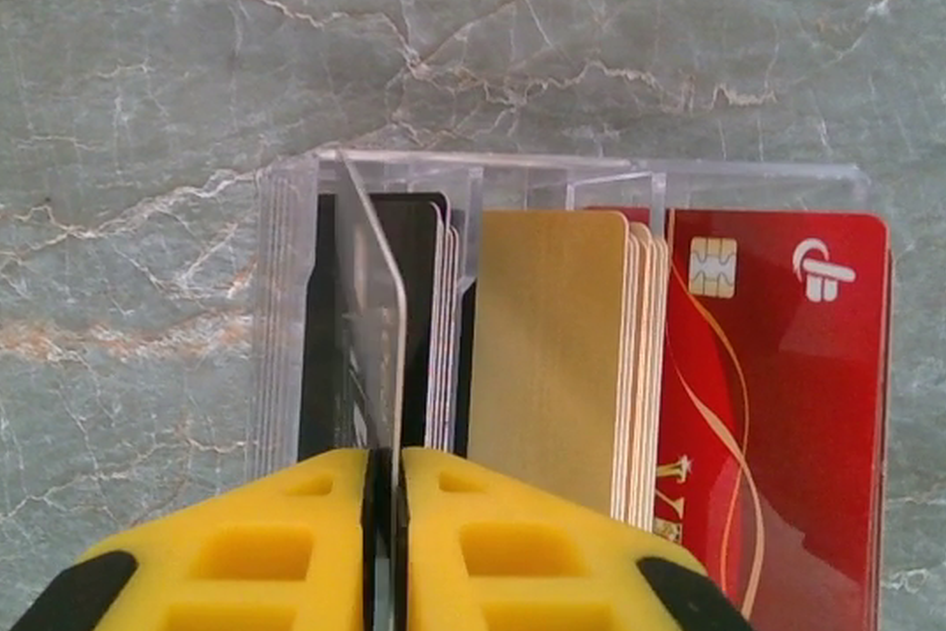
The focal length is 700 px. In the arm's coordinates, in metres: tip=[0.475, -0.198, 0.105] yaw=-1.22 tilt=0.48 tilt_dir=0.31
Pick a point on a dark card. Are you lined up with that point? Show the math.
Dark card: pixel (319, 383)
Going straight down, the gripper lands at: (382, 420)
Offset right in the image ≈ -0.013 m
Offset up in the image ≈ 0.004 m
Image right, in the arm's axes = (cos(yaw), sin(yaw)) = (cos(-1.22), sin(-1.22)) = (0.344, -0.939)
Image up, in the arm's axes = (-sin(yaw), cos(yaw)) = (0.939, 0.344)
Move = offset right × image right + offset up × image up = -0.013 × (0.344, -0.939) + 0.004 × (0.939, 0.344) = (-0.001, 0.014) m
Goal = tip + move = (0.475, -0.198) + (-0.001, 0.014) = (0.474, -0.184) m
Length of the move = √((-0.001)² + 0.014²) = 0.014 m
Lined up (within 0.02 m)? 0.014 < 0.02, so yes
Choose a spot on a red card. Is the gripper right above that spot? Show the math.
Red card: pixel (781, 383)
Going straight down, the gripper lands at: (382, 420)
Offset right in the image ≈ 0.071 m
Offset up in the image ≈ 0.007 m
Image right, in the arm's axes = (cos(yaw), sin(yaw)) = (cos(-1.22), sin(-1.22)) = (0.344, -0.939)
Image up, in the arm's axes = (-sin(yaw), cos(yaw)) = (0.939, 0.344)
Move = offset right × image right + offset up × image up = 0.071 × (0.344, -0.939) + 0.007 × (0.939, 0.344) = (0.031, -0.064) m
Goal = tip + move = (0.475, -0.198) + (0.031, -0.064) = (0.506, -0.262) m
Length of the move = √(0.031² + (-0.064)²) = 0.071 m
Lined up (within 0.02 m)? 0.071 ≥ 0.02, so no
